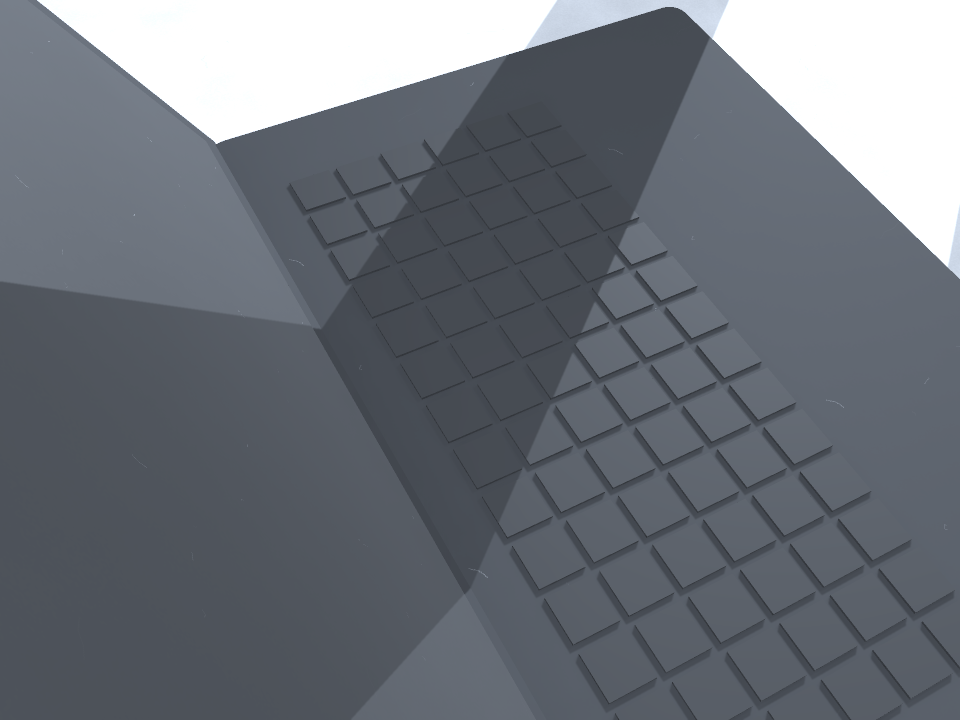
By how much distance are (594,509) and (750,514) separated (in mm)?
48

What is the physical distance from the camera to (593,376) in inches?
14.54

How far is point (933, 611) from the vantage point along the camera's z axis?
32.4cm

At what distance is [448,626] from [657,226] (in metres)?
0.193

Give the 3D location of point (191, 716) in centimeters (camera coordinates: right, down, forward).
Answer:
(-4.2, 5.2, 16.2)

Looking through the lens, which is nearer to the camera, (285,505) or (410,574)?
(285,505)

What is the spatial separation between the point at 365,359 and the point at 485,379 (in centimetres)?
4.1

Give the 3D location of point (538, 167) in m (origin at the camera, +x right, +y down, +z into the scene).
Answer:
(0.023, -0.075, 0.428)

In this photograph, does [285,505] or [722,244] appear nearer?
[285,505]

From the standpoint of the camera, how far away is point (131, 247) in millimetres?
272

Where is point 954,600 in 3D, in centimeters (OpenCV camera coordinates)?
(14.1, 7.2, 32.6)

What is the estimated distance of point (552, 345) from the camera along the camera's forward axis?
1.232ft

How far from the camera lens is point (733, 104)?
458 mm

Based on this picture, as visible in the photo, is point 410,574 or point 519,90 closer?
point 410,574

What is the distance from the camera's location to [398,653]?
242 millimetres

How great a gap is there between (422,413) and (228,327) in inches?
3.31

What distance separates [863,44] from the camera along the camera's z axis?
1.666ft

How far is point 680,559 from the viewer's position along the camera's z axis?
12.94 inches

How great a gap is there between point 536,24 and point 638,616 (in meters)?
0.295

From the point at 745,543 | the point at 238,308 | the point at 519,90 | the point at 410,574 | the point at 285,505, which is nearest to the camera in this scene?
the point at 285,505

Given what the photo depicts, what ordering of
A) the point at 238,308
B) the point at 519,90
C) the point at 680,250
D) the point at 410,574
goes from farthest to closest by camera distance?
the point at 519,90
the point at 680,250
the point at 238,308
the point at 410,574

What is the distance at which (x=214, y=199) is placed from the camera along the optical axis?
0.369 metres

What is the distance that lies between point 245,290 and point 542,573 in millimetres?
122
